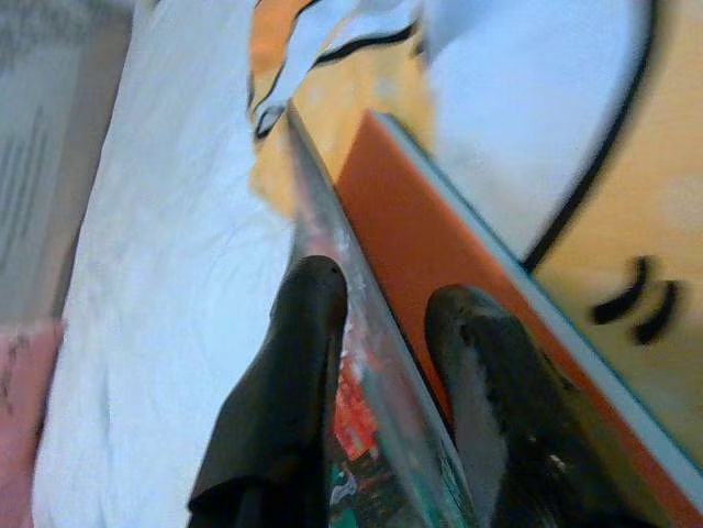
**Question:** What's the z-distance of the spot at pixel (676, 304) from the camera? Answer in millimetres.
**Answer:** About 94mm.

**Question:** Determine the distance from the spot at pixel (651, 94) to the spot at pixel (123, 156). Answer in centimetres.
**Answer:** About 91.3cm.

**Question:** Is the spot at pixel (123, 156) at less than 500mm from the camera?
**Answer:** Nope.

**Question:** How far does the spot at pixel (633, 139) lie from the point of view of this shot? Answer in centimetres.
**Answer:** About 10.2cm.

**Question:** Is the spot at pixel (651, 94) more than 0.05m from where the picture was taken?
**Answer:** Yep.

